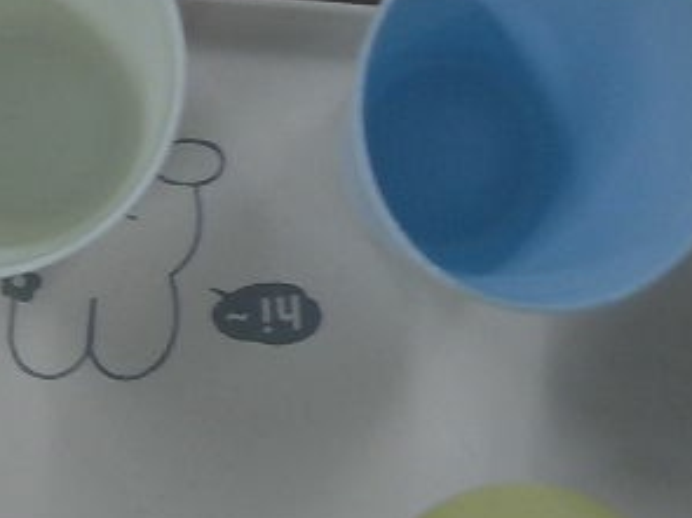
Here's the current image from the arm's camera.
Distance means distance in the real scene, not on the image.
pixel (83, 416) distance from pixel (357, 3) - 129mm
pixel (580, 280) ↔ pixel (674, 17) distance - 55mm
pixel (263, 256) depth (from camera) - 282mm
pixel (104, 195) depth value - 270mm
